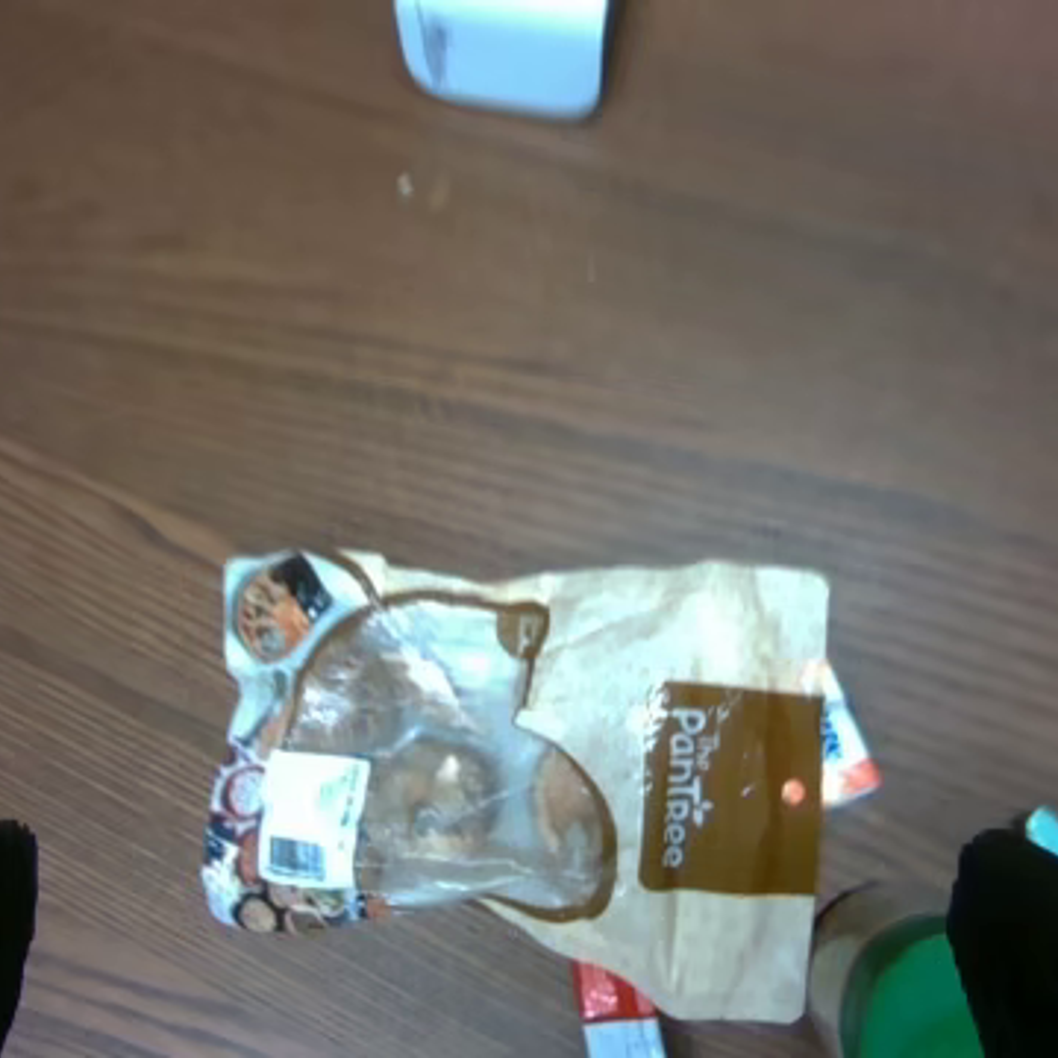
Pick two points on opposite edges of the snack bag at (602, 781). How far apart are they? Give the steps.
True size ≈ 21.5 cm
Endpoints: (230, 753), (822, 799)
Apparent size = sqrt((822 - 230)^2 + (799 - 753)^2) = 594 px
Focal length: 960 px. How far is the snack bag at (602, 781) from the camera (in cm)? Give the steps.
Distance from the camera = focal length * true size / apparent size = 960 * 21.5 / 594 = 34.7 cm
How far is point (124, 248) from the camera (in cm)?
44.0
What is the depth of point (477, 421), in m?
0.400
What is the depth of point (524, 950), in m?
0.354
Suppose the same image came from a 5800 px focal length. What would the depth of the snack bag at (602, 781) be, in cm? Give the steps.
Distance from the camera = focal length * true size / apparent size = 5800 * 21.5 / 594 = 209.9 cm
